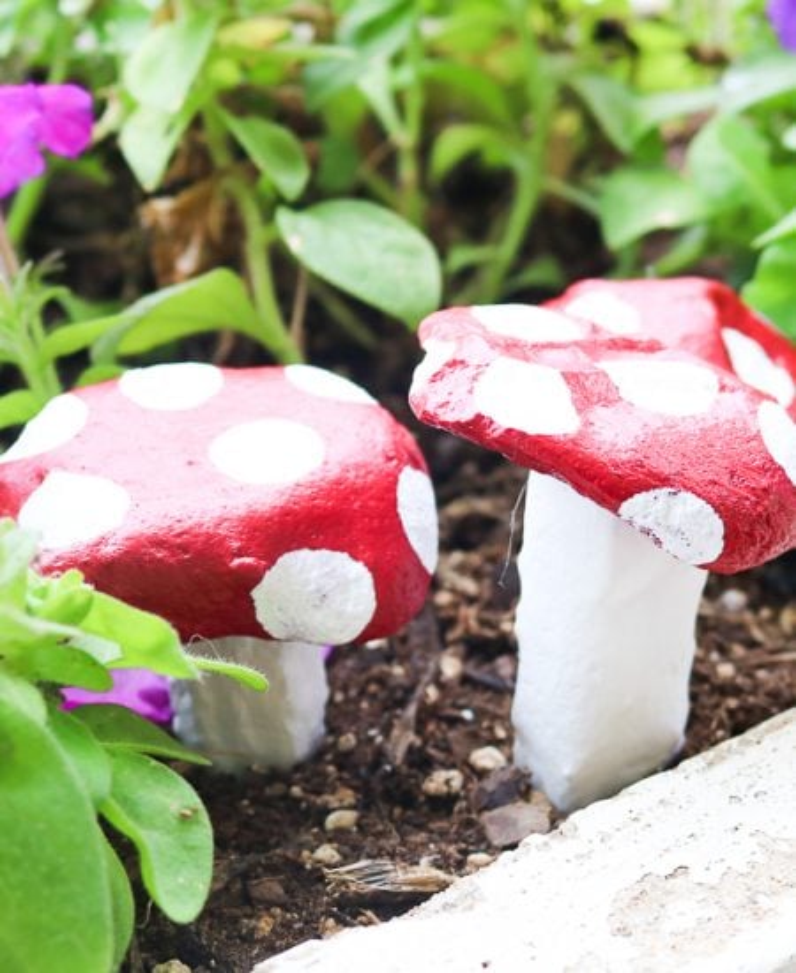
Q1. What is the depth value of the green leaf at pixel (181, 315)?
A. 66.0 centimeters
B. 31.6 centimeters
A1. A

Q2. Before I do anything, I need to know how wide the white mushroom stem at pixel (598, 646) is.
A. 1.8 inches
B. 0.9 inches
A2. A

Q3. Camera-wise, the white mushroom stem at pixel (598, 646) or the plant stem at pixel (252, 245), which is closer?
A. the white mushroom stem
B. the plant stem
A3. A

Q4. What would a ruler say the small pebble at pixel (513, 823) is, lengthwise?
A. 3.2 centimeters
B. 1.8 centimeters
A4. B

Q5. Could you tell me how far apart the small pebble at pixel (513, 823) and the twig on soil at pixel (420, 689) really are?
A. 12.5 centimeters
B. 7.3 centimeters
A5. B

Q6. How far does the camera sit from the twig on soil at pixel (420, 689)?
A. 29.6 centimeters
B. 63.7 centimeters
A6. B

